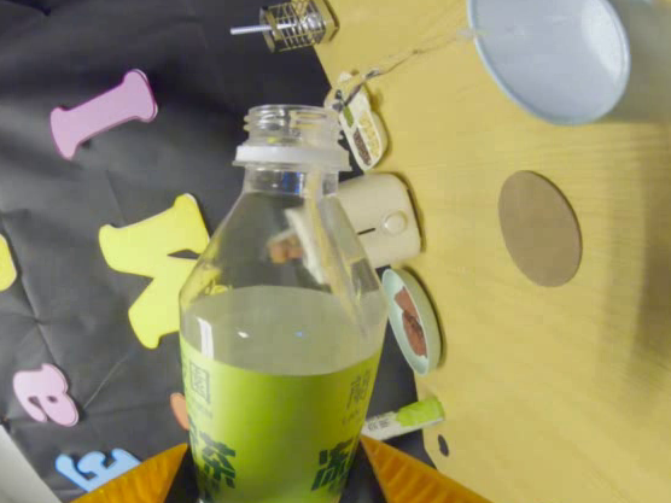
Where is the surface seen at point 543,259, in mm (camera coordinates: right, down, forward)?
(196, 4, 326)

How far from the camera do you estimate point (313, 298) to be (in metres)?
0.091

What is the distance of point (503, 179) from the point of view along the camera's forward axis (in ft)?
1.177

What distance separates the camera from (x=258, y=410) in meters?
0.087

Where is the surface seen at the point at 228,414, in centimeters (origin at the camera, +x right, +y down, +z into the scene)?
(-2.6, 4.8, 8.9)

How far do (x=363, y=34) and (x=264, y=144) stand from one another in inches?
22.18

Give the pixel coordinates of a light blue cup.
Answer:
(559,35)

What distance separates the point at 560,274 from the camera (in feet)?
0.992

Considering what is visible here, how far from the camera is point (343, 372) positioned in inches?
3.61

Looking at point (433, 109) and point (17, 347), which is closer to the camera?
point (433, 109)

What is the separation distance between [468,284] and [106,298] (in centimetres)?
78.9

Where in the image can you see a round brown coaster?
(538, 228)

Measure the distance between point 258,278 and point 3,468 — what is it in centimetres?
177.7

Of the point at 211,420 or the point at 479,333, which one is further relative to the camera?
the point at 479,333

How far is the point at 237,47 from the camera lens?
0.759m

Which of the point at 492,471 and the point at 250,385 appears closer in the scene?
the point at 250,385

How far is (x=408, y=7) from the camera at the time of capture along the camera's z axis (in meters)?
0.362

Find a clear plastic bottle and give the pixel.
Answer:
(278, 349)

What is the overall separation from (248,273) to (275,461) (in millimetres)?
60

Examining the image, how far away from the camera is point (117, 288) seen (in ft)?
2.659
